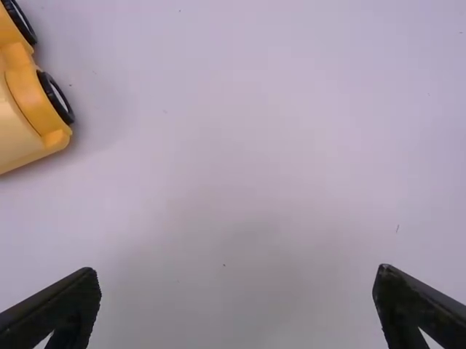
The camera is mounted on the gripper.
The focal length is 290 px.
how far should the hand go to the side and up or down to be in front of the yellow car at x=36, y=112
Answer in a sentence.
I'd say 9.1 cm to the left and 4.4 cm up.
How far away along the pointing direction is the yellow car at x=36, y=112 from the gripper fingertips? Tell me briefly.
Estimated 5.8 cm.
